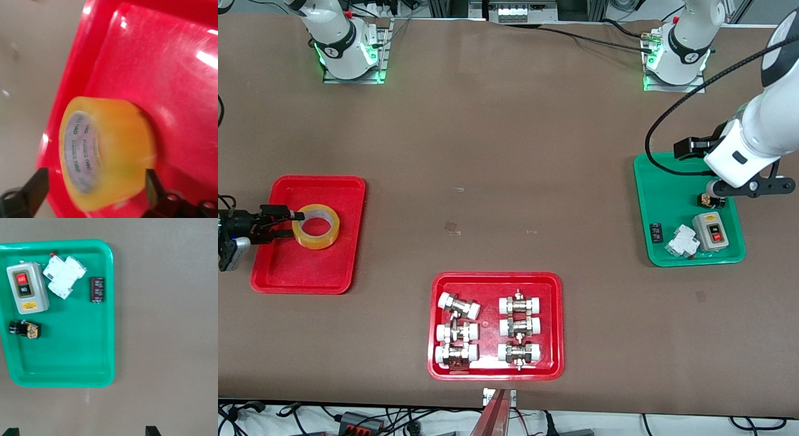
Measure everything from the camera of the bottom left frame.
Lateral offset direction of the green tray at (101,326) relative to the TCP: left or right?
Right
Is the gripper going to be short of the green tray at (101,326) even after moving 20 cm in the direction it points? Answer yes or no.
Yes
